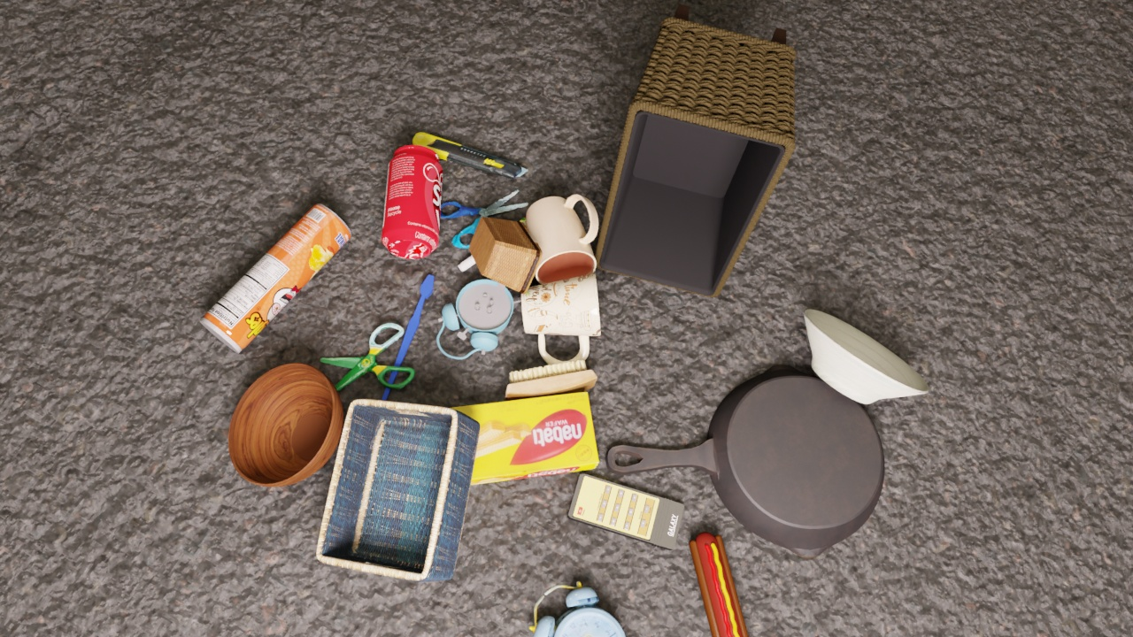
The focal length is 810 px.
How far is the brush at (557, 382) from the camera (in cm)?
102.5
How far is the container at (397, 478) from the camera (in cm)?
92.4
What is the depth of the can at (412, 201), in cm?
109.5
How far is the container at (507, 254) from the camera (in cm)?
104.6
